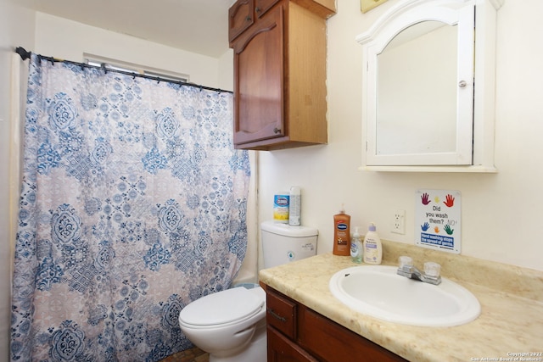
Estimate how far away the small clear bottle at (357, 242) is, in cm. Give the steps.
Edges: (357, 226), (356, 262)
Actual size ~ 15.8 cm
Apparent size = sqrt((357 - 356)**2 + (262 - 226)**2) = 36 px
Focal length ~ 260 px
Distance = focal length * actual size / apparent size = 260 * 15.8 / 36 = 114.1 cm
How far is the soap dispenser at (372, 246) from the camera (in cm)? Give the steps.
Edges: (373, 223), (373, 264)
Actual size ~ 17.4 cm
Apparent size = 264 - 223 = 41 px
Distance = focal length * actual size / apparent size = 260 * 17.4 / 41 = 110.3 cm
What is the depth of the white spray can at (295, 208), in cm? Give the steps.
Edges: (295, 186), (294, 226)
Actual size ~ 24.0 cm
Apparent size = sqrt((295 - 294)**2 + (226 - 186)**2) = 40 px
Distance = focal length * actual size / apparent size = 260 * 24.0 / 40 = 156.0 cm
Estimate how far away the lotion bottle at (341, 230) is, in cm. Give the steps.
Edges: (342, 205), (341, 255)
Actual size ~ 24.2 cm
Apparent size = sqrt((342 - 341)**2 + (255 - 205)**2) = 50 px
Distance = focal length * actual size / apparent size = 260 * 24.2 / 50 = 125.8 cm
